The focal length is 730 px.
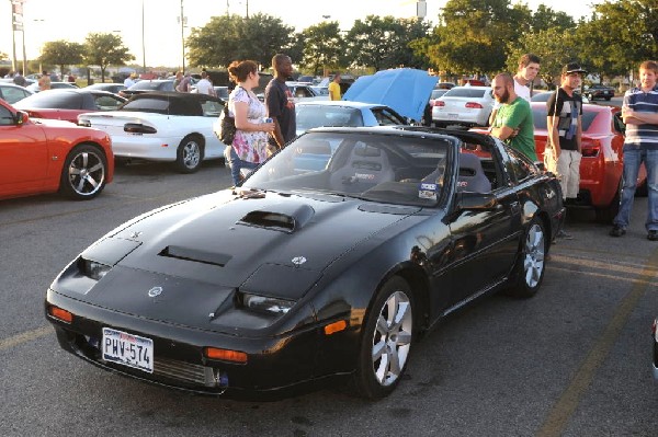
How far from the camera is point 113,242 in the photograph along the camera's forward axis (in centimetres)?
391

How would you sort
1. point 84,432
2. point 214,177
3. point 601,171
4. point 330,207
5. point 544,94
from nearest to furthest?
point 84,432 → point 330,207 → point 601,171 → point 214,177 → point 544,94

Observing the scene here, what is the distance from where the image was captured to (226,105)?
287 inches

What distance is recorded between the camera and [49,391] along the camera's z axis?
3.72 m

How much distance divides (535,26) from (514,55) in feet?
103

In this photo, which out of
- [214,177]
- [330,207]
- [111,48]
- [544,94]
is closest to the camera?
[330,207]

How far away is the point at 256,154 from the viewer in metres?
7.14

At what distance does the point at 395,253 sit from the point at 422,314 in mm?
540

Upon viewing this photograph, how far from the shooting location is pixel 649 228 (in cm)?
798

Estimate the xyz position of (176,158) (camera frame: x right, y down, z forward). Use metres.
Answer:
(-2.59, -1.02, 12.37)

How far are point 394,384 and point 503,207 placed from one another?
5.94ft

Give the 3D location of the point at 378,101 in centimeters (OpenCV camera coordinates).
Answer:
(105, -246, 1530)

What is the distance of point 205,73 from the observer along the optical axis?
20.9 metres

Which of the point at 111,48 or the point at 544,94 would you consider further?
the point at 111,48

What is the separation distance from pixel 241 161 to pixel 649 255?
164 inches

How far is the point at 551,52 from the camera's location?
37844mm

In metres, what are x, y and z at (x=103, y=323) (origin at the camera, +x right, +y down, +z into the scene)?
(-1.03, 0.48, 3.34)

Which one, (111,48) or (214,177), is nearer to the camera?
(214,177)

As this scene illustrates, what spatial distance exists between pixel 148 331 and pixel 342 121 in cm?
711

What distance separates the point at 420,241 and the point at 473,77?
192ft

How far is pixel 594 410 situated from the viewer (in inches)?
146

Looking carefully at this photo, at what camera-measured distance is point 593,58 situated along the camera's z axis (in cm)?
3562
